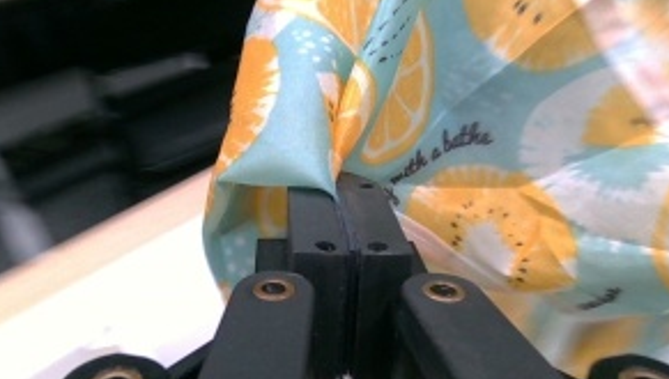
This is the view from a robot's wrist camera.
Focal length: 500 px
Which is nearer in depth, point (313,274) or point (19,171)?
Going with point (313,274).
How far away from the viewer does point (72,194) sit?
Point (72,194) sits about 161 centimetres away.
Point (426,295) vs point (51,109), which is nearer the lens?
The closer one is point (426,295).
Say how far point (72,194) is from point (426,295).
Roughly 178 centimetres in a straight line.
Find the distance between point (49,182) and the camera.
Somewhere near 168 centimetres.
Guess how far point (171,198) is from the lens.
Roughly 51 centimetres.
